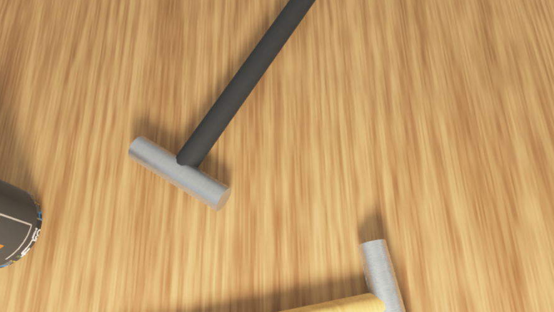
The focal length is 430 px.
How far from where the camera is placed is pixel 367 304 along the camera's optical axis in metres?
0.37

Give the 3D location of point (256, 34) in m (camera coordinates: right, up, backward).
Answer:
(-0.024, 0.144, -0.505)

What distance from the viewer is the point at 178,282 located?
410mm

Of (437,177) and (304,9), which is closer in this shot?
(437,177)

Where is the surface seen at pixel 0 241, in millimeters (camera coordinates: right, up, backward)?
(-245, -76, -382)

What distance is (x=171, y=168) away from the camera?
0.42 metres

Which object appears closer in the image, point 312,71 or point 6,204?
point 6,204

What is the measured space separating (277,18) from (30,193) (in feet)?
1.06

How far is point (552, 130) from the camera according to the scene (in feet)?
1.45

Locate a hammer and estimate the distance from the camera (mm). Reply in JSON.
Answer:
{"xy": [220, 116], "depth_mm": 442}

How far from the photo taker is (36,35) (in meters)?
0.52

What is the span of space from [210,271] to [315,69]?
246mm

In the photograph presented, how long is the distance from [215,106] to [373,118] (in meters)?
0.17

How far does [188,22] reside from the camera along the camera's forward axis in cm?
51.7

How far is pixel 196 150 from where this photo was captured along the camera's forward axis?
16.97 inches

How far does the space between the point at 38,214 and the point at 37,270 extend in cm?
5.4

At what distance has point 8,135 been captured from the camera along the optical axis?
0.48 m
